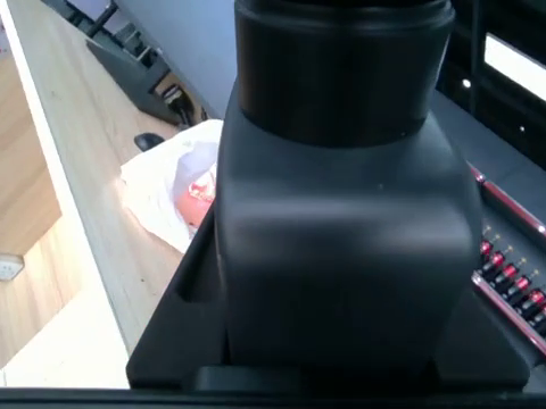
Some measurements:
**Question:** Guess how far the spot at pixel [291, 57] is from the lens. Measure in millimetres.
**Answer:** 54

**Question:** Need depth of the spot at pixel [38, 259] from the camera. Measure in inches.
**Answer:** 49.1

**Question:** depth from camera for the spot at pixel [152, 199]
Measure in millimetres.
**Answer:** 508

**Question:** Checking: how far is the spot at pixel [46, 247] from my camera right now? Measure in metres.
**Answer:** 1.245

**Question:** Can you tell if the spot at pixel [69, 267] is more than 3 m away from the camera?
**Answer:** no

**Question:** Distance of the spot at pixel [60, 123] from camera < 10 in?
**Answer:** no

